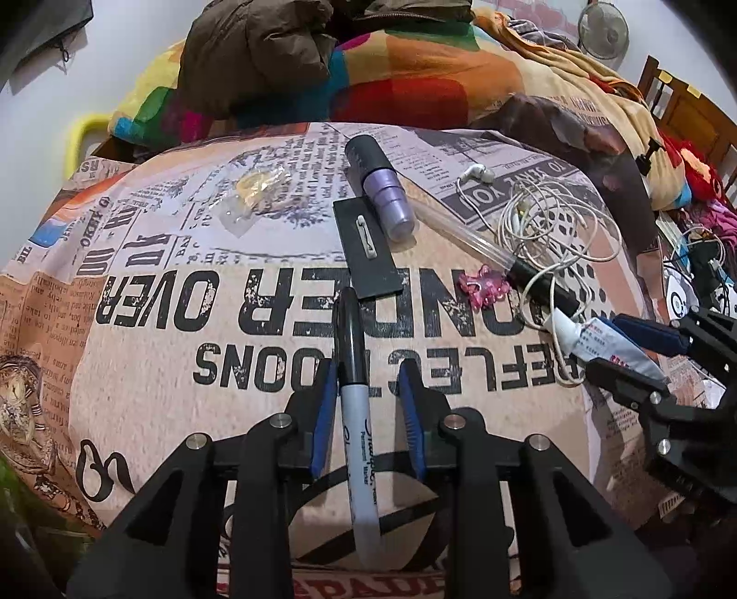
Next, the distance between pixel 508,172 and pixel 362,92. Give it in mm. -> 213 millimetres
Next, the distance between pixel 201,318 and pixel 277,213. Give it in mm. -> 84 millimetres
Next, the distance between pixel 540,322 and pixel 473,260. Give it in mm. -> 54 millimetres
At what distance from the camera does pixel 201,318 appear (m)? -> 0.140 metres
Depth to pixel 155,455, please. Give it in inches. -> 3.9 inches
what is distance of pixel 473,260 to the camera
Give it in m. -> 0.159 metres
